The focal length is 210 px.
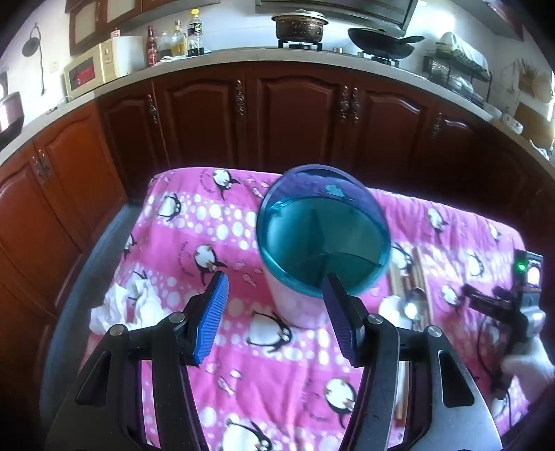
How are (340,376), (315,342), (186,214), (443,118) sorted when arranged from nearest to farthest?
1. (340,376)
2. (315,342)
3. (186,214)
4. (443,118)

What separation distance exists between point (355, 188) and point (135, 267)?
1.023ft

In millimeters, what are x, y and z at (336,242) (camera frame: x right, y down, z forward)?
(64, 16, 211)

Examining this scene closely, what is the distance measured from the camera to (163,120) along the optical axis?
77.0 centimetres

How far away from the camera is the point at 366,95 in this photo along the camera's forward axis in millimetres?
652

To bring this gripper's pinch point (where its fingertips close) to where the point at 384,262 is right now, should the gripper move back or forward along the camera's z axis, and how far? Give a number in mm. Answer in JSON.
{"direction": "forward", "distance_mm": 28}

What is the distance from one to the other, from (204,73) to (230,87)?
0.402 ft

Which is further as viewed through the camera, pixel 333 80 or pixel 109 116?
pixel 109 116

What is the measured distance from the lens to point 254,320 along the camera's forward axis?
23.4cm

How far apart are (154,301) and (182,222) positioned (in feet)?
0.457

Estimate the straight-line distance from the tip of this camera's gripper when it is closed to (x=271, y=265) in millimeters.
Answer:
27

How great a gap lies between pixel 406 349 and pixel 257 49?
84.0 cm

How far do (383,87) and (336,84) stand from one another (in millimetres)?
192

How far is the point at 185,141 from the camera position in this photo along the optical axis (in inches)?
33.66

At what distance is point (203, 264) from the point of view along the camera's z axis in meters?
0.282

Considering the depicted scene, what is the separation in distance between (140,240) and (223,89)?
2.176ft

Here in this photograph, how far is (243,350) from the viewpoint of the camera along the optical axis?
206mm

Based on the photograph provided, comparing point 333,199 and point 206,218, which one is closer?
point 333,199

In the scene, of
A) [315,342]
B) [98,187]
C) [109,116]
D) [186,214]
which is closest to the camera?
[315,342]

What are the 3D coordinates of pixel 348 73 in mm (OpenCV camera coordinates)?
(270, -559, 599)

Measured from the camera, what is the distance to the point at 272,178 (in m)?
0.349

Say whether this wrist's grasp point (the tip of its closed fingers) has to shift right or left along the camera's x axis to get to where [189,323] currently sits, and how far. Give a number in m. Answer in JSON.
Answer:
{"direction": "left", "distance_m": 0.035}

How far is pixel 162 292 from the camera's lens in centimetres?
24.8

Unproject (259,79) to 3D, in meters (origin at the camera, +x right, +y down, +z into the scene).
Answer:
(-0.056, -0.544, 0.652)

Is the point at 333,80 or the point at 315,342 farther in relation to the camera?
the point at 333,80

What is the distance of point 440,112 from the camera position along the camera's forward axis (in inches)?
24.24

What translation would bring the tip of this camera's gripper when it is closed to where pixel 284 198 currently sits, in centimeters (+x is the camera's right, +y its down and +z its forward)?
(1.1, -6.2, 7.7)
